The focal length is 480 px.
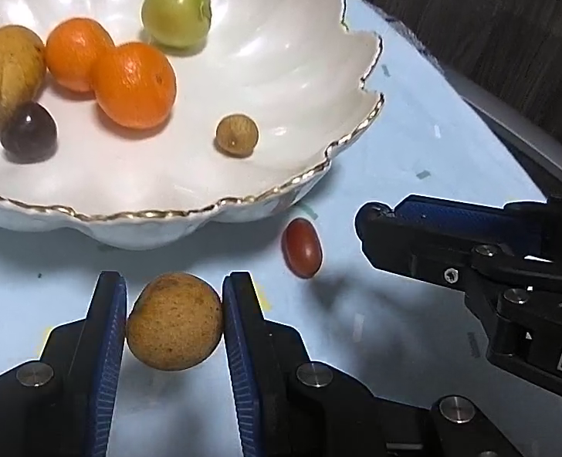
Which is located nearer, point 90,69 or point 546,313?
point 546,313

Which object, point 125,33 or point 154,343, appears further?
point 125,33

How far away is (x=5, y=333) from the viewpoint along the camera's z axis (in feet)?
0.564

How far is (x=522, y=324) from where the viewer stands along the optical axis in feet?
0.329

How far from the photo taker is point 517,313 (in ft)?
0.335

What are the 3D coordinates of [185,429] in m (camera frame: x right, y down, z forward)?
(-0.034, 0.080, 0.173)

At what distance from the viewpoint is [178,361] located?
117 millimetres

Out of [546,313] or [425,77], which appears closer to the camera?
[546,313]

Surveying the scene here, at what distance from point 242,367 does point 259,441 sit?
19 mm

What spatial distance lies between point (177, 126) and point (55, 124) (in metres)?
0.071

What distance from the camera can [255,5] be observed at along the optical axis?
1.029 ft

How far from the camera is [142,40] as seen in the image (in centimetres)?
30.0

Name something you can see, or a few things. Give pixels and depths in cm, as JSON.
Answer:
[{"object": "scalloped bowl", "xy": [334, 73], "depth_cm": 26.9}]

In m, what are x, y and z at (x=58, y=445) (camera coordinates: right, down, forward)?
(-0.034, 0.037, 0.066)

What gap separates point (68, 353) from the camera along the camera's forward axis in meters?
0.086

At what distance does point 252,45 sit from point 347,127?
0.134 metres

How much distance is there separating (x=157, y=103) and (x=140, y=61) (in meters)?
0.024

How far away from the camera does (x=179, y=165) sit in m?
0.243
